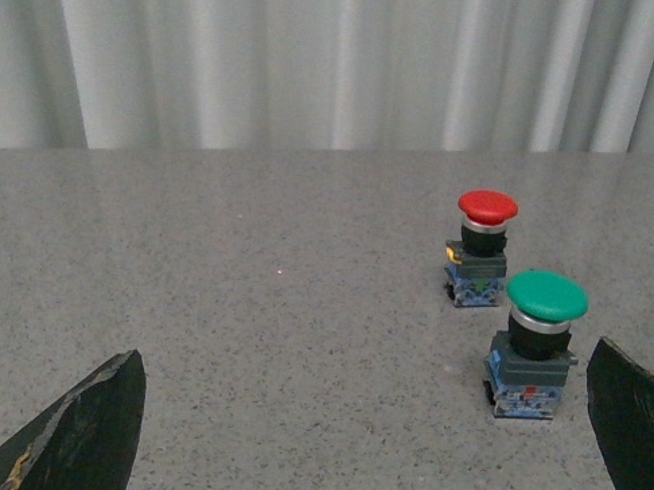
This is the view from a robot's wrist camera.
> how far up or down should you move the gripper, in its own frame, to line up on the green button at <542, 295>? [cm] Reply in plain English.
The gripper's vertical error to the green button at <542, 295>, expressed in its own frame, is 7.8 cm down.
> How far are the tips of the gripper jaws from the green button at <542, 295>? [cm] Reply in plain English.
The gap between the jaw tips and the green button at <542, 295> is about 18.2 cm.
